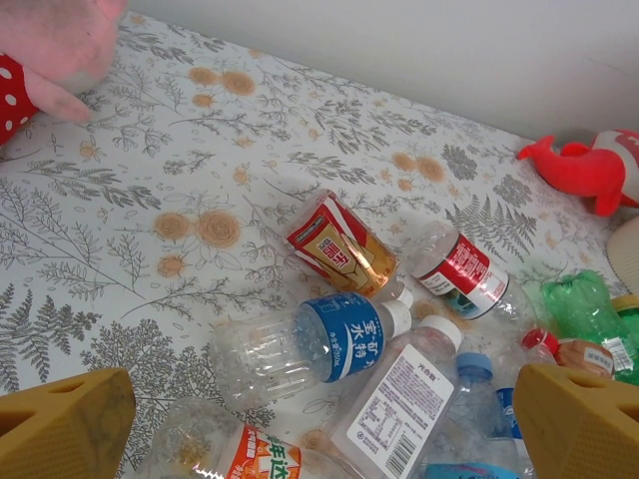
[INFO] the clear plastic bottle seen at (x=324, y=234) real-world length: 11 centimetres
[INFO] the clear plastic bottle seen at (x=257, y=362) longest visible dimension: 16 centimetres
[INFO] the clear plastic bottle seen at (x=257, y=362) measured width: 6 centimetres
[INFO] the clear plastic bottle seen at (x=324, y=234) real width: 6 centimetres
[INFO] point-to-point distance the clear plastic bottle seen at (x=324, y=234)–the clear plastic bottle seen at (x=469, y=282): 15 centimetres
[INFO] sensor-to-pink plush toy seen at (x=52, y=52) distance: 32 centimetres
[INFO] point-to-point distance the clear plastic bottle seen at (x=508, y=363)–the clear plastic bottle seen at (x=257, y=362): 24 centimetres
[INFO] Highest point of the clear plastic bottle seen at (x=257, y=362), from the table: 6 centimetres
